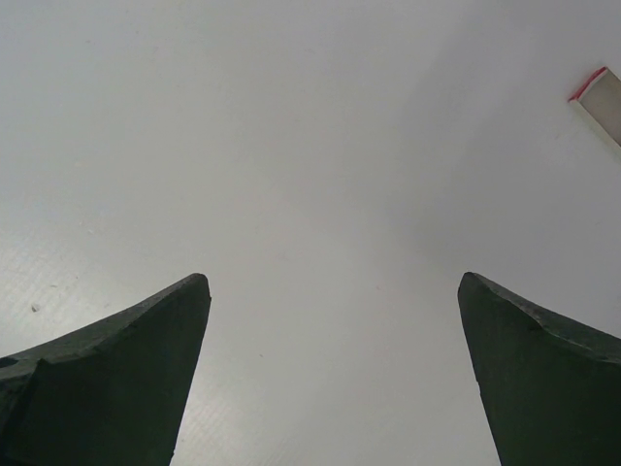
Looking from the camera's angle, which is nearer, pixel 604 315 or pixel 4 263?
pixel 4 263

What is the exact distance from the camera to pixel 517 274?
1.008ft

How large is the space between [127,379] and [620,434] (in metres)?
0.09

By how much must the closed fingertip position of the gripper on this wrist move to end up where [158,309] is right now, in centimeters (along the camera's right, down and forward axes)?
(-4.7, 0.2, -4.0)

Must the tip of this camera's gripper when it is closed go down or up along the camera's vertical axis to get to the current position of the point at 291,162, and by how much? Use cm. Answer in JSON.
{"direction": "up", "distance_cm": 6.7}

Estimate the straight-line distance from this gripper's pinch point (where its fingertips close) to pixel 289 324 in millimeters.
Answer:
157

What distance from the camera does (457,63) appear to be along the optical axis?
308 millimetres

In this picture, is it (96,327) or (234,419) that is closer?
(96,327)

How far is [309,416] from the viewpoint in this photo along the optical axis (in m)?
0.30

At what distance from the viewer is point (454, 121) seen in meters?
0.31

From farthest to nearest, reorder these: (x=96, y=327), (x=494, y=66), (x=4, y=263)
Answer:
(x=494, y=66)
(x=4, y=263)
(x=96, y=327)

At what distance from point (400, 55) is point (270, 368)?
0.807 feet

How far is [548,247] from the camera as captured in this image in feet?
1.01

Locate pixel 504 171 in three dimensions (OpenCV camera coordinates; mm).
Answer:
(148, -47, 308)

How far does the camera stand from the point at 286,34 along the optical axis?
30.1 centimetres

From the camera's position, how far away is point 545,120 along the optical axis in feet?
1.02

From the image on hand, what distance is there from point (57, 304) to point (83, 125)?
4.78 inches

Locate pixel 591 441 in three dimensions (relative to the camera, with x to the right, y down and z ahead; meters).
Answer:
(0.050, 0.037, 0.070)

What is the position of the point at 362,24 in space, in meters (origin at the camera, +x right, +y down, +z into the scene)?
(0.039, -0.153, 0.304)

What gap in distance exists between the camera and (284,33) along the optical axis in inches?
11.85

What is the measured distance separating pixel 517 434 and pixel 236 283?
8.72 inches

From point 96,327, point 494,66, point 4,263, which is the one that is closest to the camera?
point 96,327

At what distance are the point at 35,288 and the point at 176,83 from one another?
0.17m

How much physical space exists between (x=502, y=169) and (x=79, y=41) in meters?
0.32

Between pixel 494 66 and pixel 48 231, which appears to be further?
pixel 494 66

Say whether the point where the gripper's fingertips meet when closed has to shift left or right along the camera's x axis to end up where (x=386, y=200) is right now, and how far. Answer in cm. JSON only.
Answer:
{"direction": "right", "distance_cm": 4.8}

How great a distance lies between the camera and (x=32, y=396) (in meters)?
0.07
